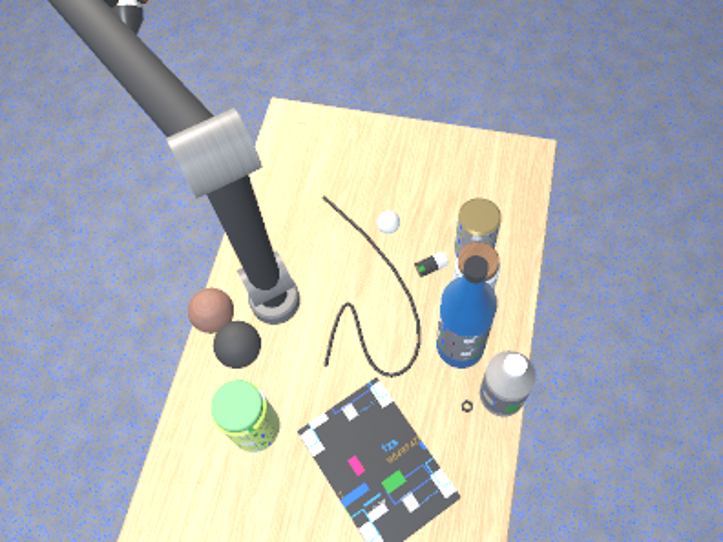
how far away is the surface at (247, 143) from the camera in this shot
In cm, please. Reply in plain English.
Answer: Approximately 64.3 centimetres.
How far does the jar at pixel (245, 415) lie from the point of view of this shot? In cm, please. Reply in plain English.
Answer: The camera is 97.4 centimetres from the jar at pixel (245, 415).
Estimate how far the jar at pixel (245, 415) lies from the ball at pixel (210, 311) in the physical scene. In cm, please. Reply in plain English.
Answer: Around 21.1 centimetres, point to point.
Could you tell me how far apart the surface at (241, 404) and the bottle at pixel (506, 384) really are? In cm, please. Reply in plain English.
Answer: Best guess: 35.9 centimetres.
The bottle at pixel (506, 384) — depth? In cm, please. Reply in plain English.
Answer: Around 98.8 centimetres.
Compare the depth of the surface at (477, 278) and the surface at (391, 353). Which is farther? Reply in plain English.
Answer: The surface at (391, 353) is deeper.
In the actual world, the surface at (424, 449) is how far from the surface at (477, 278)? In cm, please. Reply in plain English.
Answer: Roughly 32.3 centimetres in a straight line.
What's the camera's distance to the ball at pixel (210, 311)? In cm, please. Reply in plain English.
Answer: I'd say 112.0 centimetres.
